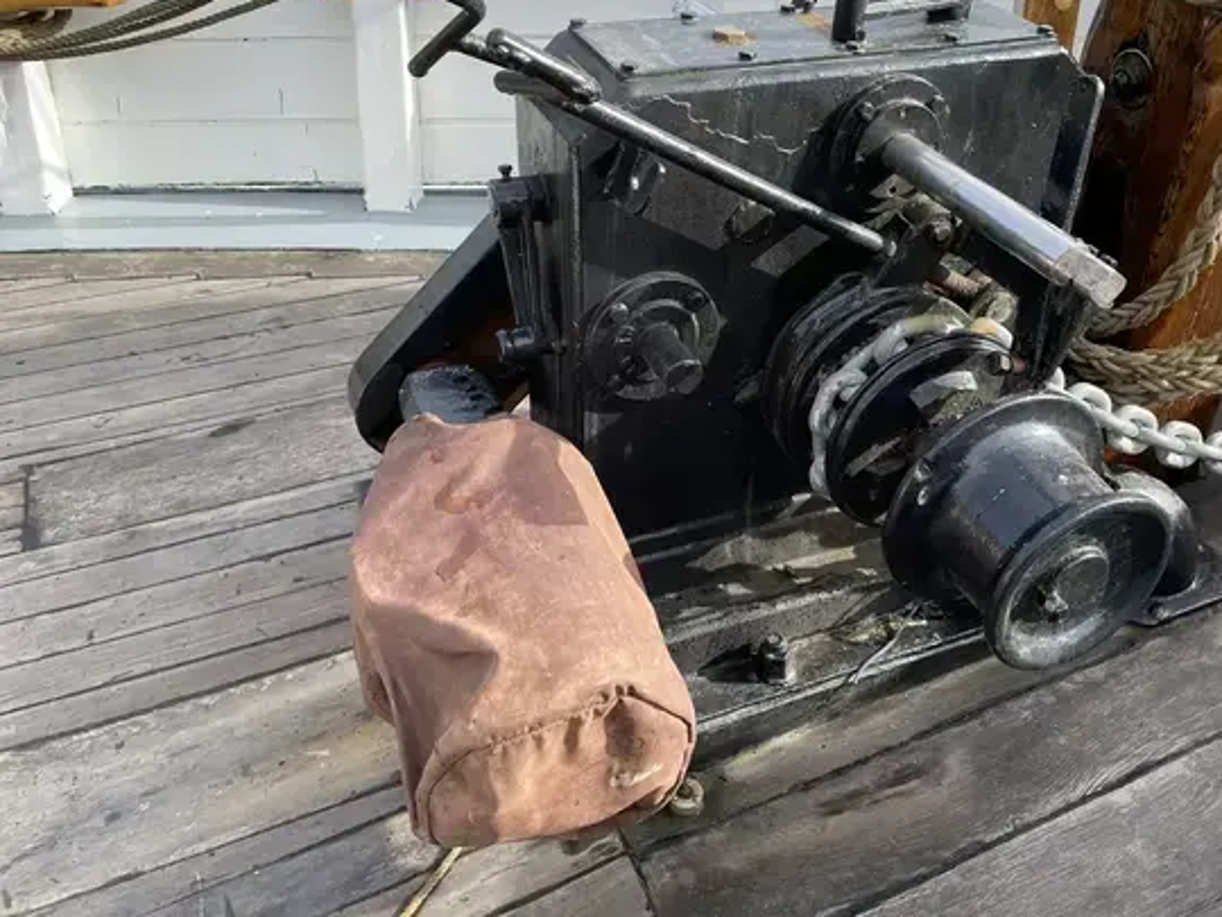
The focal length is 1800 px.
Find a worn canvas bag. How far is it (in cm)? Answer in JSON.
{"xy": [512, 639], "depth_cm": 181.6}
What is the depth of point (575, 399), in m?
2.22
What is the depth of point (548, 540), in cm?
192.9
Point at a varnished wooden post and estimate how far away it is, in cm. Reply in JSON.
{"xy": [1186, 141], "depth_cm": 241.8}
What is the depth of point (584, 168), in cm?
204.9
